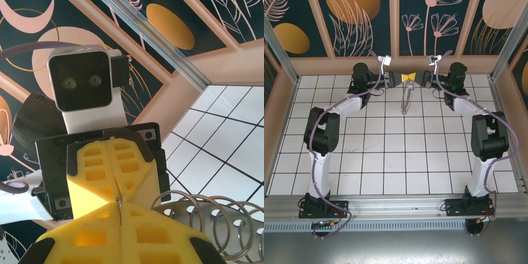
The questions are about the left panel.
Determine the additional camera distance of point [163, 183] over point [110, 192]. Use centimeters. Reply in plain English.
Compared with point [110, 192], point [163, 183] is farther from the lens by 7.9 centimetres.
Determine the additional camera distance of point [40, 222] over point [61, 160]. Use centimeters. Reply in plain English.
Compared with point [61, 160], point [40, 222] is farther from the lens by 62.9 centimetres.
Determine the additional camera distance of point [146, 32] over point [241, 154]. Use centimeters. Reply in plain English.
Compared with point [241, 154], point [146, 32] is farther from the lens by 25.7 centimetres.
